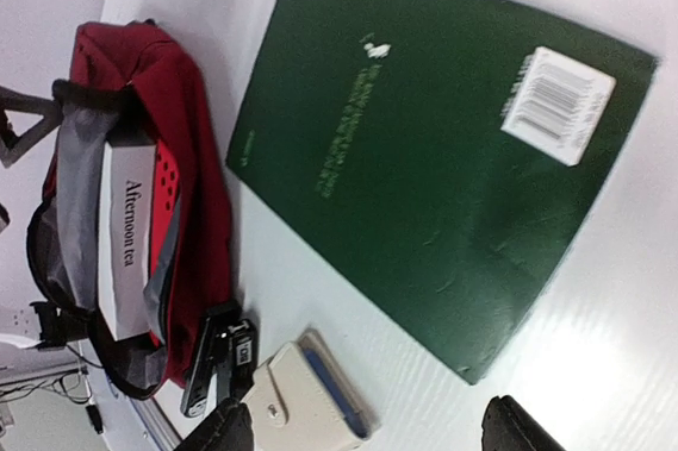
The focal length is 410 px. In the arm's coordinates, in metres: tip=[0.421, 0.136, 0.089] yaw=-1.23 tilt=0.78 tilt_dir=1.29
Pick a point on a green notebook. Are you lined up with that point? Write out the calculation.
Green notebook: pixel (434, 127)
Where the gripper would land if lowered vertically: (500, 331)
Gap right in the image: about -0.030 m
Gap up in the image: about 0.084 m
Image right, in the arm's axes = (cos(yaw), sin(yaw)) = (cos(-1.23), sin(-1.23)) = (0.334, -0.942)
Image up, in the arm's axes = (-sin(yaw), cos(yaw)) = (0.942, 0.334)
Move = gap right * image right + gap up * image up = -0.030 * (0.334, -0.942) + 0.084 * (0.942, 0.334) = (0.069, 0.056) m
Target = tip + move = (0.421, 0.136) + (0.069, 0.056) = (0.490, 0.192) m
Length of the move = sqrt(0.069^2 + 0.056^2) = 0.089 m
Lined up (within 0.02 m)? 0.089 >= 0.02, so no
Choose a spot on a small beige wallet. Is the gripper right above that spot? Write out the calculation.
Small beige wallet: pixel (304, 430)
Where the gripper would land if lowered vertically: (500, 331)
Gap right in the image: about -0.121 m
Gap up in the image: about -0.095 m
Image right, in the arm's axes = (cos(yaw), sin(yaw)) = (cos(-1.23), sin(-1.23)) = (0.334, -0.942)
Image up, in the arm's axes = (-sin(yaw), cos(yaw)) = (0.942, 0.334)
Move = gap right * image right + gap up * image up = -0.121 * (0.334, -0.942) + (-0.095) * (0.942, 0.334) = (-0.130, 0.082) m
Target = tip + move = (0.421, 0.136) + (-0.130, 0.082) = (0.291, 0.218) m
Length of the move = sqrt((-0.130)^2 + 0.082^2) = 0.154 m
Lined up (within 0.02 m)? 0.154 >= 0.02, so no
